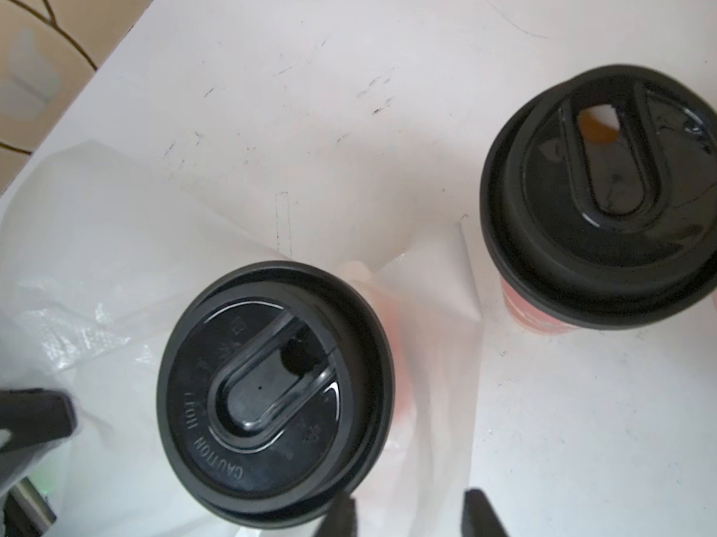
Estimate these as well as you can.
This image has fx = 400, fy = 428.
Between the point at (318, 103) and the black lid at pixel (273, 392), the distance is 30.7 centimetres.
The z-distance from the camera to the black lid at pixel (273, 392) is 15.0 centimetres.
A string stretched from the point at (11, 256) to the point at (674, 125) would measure 56.0 centimetres.
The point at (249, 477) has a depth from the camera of 14.8 centimetres.
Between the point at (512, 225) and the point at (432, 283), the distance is 18.2 centimetres.
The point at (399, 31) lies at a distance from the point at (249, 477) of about 37.8 centimetres.
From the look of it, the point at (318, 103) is 39.2 centimetres from the camera.
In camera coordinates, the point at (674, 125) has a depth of 12.1 centimetres.
